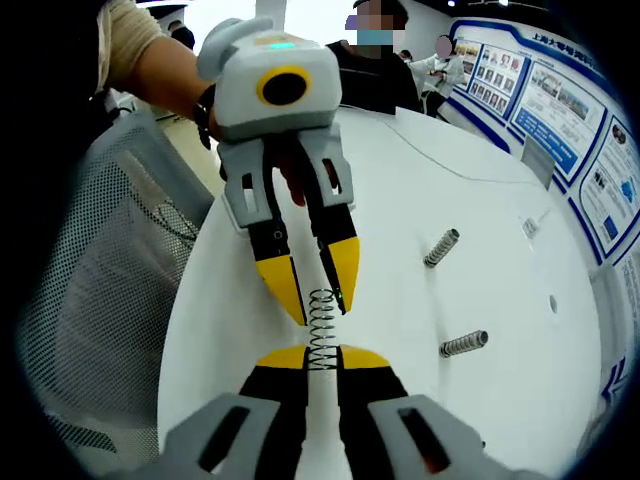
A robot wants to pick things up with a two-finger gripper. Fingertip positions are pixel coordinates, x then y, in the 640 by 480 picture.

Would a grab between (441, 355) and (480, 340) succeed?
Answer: Yes

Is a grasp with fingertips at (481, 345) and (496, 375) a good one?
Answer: No

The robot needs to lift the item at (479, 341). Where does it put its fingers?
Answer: [[457, 312], [465, 376]]

